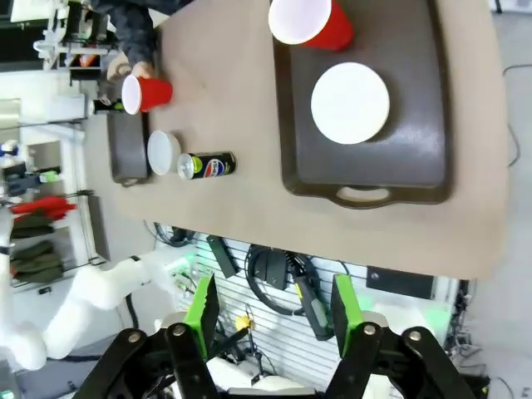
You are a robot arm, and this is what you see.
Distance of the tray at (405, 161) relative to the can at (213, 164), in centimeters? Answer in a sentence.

It's about 35 cm.

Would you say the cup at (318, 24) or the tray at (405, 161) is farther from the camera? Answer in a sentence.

It would be the tray.

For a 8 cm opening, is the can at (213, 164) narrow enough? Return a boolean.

True

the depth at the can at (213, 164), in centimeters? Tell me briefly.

About 57 cm from the camera.

